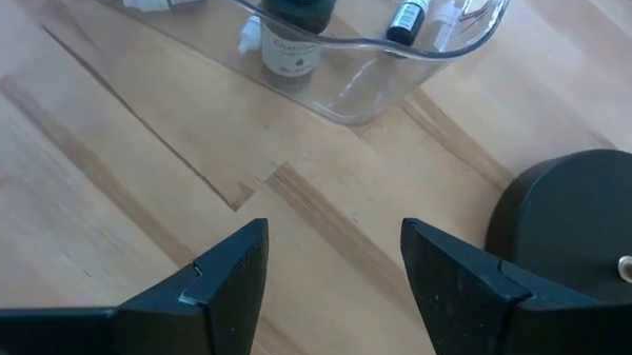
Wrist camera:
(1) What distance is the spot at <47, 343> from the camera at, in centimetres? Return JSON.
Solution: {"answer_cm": 3.4}
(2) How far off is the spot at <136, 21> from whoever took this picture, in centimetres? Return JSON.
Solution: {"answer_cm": 21.7}
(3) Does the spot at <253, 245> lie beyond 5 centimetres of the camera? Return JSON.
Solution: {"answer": true}
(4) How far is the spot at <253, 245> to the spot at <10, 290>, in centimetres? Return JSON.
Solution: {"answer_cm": 18.2}
